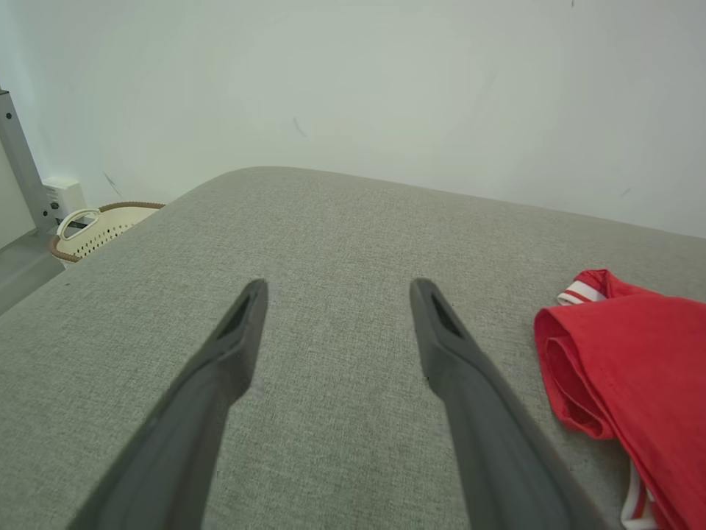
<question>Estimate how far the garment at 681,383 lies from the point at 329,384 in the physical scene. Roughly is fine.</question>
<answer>Around 184 mm.</answer>
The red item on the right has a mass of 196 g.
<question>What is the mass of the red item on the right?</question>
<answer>The red item on the right has a mass of 196 g.</answer>
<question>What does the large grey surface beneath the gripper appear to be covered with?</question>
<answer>It appears to be covered with a woven fabric.</answer>
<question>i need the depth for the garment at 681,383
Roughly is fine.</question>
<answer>Close to 189 mm.</answer>
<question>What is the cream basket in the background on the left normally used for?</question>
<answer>It is normally used for holding or carrying household items such as laundry.</answer>
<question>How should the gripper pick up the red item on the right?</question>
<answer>It should pinch a fold of the material gently and lift slowly to avoid snagging or dragging it.</answer>
